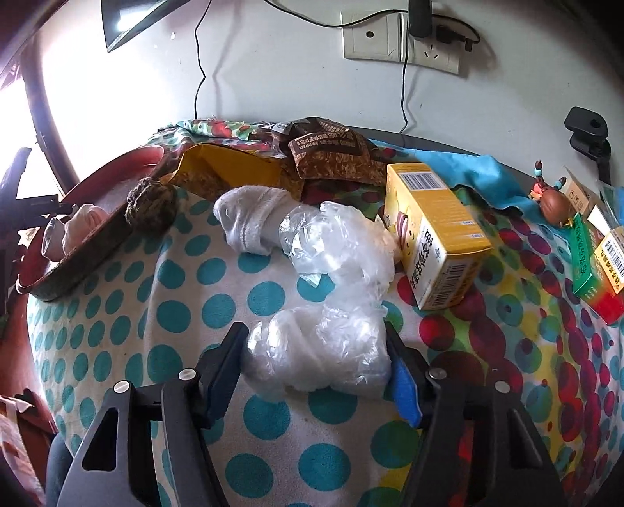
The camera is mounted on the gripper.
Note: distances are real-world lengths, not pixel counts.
- the point at column 378, row 149 to the point at column 376, row 100 straight line: 18.2 cm
- the point at column 212, row 84-the point at column 179, row 316 closer to camera: the point at column 179, row 316
- the point at column 509, row 342 ↔ the point at column 212, row 84 distance: 58.2 cm
- the point at column 472, row 359/the point at column 378, row 149 farther from lens: the point at column 378, row 149
- farther from viewpoint the point at column 376, row 100 vs the point at column 509, row 342: the point at column 376, row 100
- the point at column 182, row 342 depth estimate: 12.6 cm
- est. distance the point at column 182, row 342 to the point at column 472, row 359: 17.0 cm
